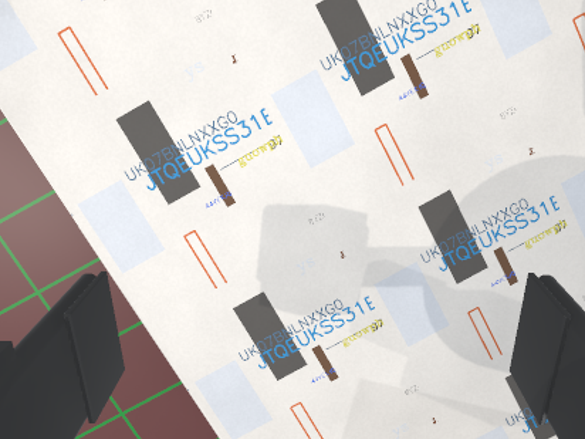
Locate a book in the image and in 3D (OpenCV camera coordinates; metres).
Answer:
(350,181), at (0.016, -0.011, 0.142)

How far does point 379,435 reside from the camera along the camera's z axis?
15.4 cm

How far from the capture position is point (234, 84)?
0.452ft

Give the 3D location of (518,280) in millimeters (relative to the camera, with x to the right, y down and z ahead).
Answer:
(69, 18, 147)

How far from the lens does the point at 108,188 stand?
0.465ft

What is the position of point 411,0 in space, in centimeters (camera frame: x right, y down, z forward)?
(3.2, -5.9, 13.5)

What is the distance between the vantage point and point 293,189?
14.2 centimetres

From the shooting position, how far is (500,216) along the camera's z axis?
5.65 inches

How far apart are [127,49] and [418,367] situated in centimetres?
12.4

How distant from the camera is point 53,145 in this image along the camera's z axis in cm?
14.0

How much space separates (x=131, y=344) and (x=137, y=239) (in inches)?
1.57

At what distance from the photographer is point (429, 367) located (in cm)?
15.1

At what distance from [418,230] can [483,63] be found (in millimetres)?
50

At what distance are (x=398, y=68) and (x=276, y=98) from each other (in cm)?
3.5

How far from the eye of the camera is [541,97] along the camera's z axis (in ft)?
0.45
